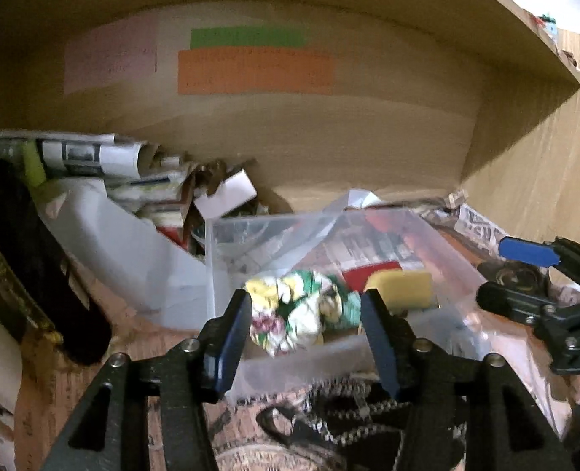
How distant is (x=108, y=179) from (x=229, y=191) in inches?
5.58

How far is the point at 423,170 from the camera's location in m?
0.429

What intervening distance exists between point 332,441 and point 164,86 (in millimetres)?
397

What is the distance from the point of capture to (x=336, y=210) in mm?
407

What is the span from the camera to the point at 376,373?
193 mm

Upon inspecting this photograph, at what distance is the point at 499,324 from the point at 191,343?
33.9cm

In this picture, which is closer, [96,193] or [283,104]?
[96,193]

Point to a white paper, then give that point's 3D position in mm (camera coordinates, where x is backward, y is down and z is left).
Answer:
(118,253), at (-211, 18, 167)

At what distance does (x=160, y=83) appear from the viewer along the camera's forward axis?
258 mm

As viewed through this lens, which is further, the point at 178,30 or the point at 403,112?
the point at 403,112

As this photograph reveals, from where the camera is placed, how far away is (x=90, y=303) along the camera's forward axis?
0.645 feet

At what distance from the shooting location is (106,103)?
0.808 ft

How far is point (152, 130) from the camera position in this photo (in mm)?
292

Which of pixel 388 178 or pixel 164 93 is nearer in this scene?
pixel 164 93

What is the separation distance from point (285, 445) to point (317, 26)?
448 mm

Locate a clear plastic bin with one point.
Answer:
(223, 253)

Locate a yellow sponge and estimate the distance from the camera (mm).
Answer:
(402, 289), 217 mm

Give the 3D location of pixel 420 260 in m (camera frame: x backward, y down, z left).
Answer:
(-0.339, 0.038, -0.187)

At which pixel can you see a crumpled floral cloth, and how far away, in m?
[299,310], 0.211 m

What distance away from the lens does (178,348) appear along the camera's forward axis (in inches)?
2.97

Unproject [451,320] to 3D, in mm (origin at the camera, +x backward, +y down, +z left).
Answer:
(-205, 84, -154)
